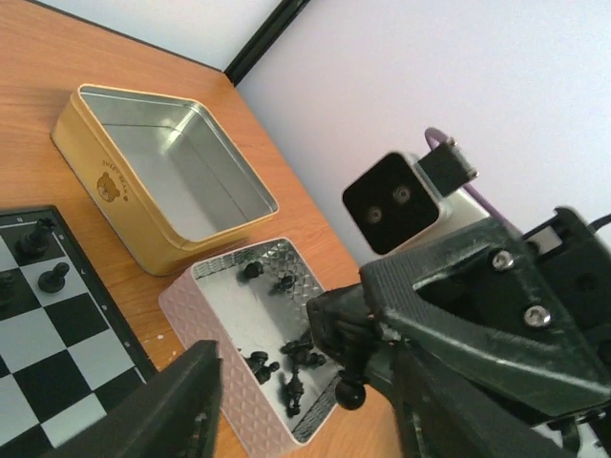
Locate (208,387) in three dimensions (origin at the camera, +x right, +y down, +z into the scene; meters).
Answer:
(-0.022, 0.038, 0.089)

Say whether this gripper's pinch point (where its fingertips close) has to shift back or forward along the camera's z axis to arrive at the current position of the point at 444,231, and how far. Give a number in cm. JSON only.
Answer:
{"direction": "forward", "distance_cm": 8.3}

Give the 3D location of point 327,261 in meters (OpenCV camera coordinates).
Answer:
(0.041, 0.051, 0.599)

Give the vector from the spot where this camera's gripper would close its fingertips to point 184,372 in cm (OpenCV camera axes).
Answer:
(-2.6, -0.5, -1.8)

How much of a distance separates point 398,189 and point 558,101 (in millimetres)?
550

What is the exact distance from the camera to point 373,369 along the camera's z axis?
0.104m

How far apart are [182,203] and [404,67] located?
478mm

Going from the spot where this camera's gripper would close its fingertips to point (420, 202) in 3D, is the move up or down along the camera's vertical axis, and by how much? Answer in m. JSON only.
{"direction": "up", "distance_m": 0.048}

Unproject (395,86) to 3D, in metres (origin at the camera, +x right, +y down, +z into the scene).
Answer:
(0.170, -0.262, 0.677)

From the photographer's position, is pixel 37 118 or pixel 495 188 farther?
pixel 495 188

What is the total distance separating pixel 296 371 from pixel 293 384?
0.049 feet

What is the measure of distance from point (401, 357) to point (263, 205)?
1.308 feet

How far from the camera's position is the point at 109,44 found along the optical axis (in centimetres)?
51.1

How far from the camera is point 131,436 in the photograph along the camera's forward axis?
5.6cm

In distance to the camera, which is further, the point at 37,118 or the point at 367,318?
the point at 37,118

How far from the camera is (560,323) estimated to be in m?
0.115

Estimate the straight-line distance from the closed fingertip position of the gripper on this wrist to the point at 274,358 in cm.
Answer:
30.8

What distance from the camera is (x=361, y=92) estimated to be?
70.7 cm

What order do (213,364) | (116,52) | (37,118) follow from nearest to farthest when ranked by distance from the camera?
(213,364) < (37,118) < (116,52)

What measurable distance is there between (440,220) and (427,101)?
0.553 m

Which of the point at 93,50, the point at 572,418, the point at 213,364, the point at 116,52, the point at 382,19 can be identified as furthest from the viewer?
the point at 382,19

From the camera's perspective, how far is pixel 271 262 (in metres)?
0.469

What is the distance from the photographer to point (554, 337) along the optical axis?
4.42 inches

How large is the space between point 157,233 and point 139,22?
17.97 inches

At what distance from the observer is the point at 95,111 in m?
0.369

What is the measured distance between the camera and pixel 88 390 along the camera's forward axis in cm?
23.0

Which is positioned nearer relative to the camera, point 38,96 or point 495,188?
point 38,96
